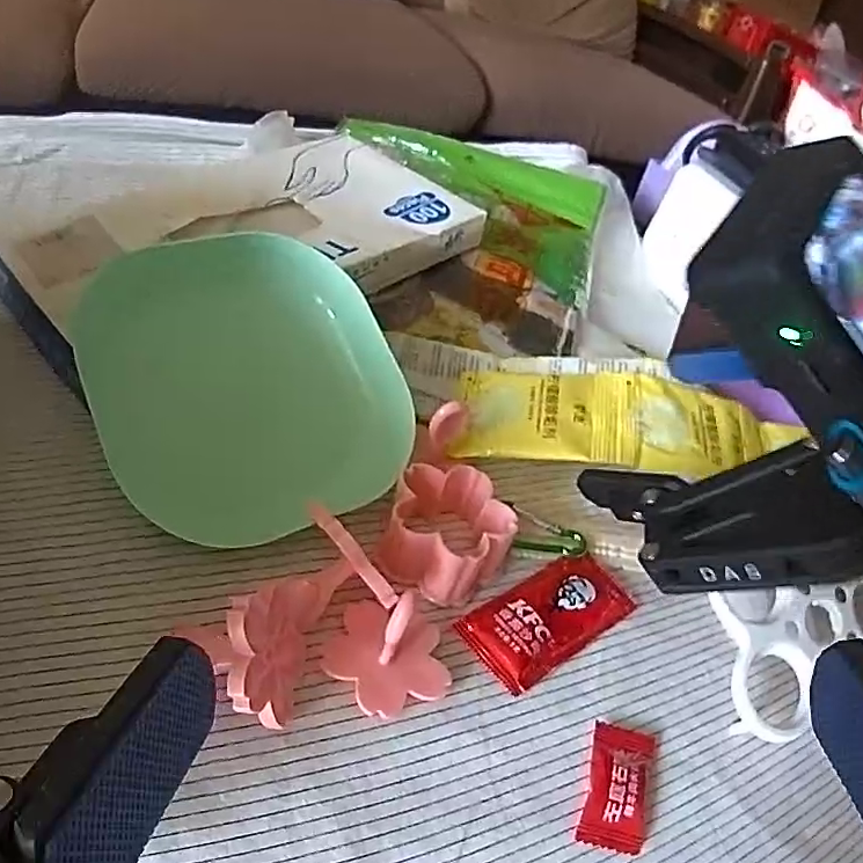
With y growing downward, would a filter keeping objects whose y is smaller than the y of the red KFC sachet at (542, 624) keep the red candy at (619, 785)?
no

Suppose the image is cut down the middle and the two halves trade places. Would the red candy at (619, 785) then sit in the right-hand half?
no

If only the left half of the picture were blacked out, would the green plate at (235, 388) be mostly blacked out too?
yes

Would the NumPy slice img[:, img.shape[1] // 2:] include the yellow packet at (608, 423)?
yes

